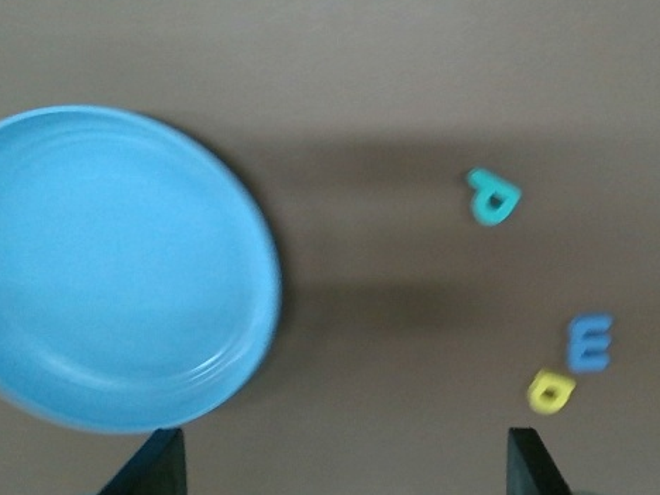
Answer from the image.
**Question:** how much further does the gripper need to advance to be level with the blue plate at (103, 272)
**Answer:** about 16.5cm

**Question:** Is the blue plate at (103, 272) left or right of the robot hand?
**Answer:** left

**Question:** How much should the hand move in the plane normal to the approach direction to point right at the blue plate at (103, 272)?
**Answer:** left 15.7cm and up 2.4cm

